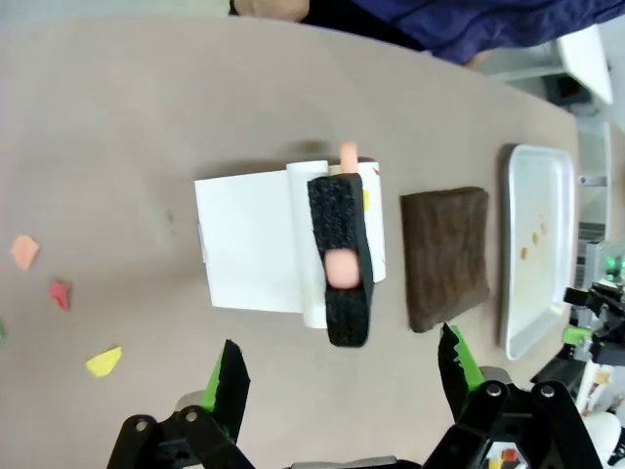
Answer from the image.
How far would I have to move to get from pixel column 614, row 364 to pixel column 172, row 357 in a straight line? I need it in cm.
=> 45.5
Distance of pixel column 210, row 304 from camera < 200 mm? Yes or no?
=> no
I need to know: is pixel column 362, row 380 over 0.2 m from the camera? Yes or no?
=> yes
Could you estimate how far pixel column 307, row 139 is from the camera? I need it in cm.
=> 30.6
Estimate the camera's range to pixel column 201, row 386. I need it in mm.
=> 283
